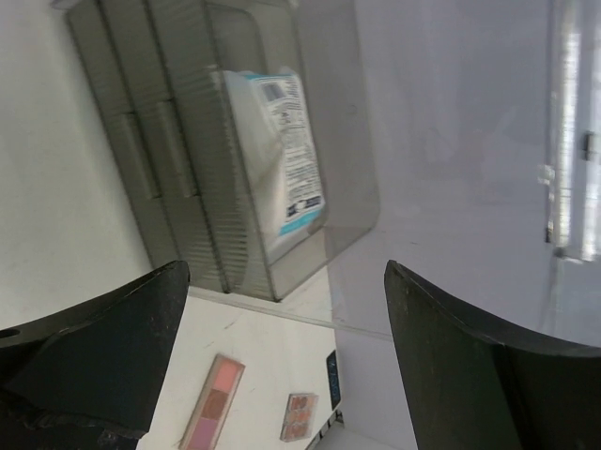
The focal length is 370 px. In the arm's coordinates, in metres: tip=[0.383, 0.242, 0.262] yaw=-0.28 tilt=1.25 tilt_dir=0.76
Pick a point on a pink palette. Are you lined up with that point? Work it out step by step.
Pink palette: at (201, 436)
Where the gripper would land if lowered vertically: (36, 261)
Gap right in the picture ≈ 0.169 m
Gap up in the picture ≈ -0.197 m
Picture right, in the arm's axes = (cos(yaw), sin(yaw)) = (cos(-0.28), sin(-0.28)) = (0.961, -0.276)
Picture up, in the arm's axes = (-sin(yaw), cos(yaw)) = (0.276, 0.961)
Move = gap right · picture right + gap up · picture up = 0.169 · (0.961, -0.276) + (-0.197) · (0.276, 0.961) = (0.108, -0.236) m
Target = tip + move = (0.383, 0.242) + (0.108, -0.236) = (0.491, 0.006) m
Distance to move = √(0.108² + (-0.236)²) = 0.260 m
Lined up (within 0.02 m)? 0.260 ≥ 0.02, so no
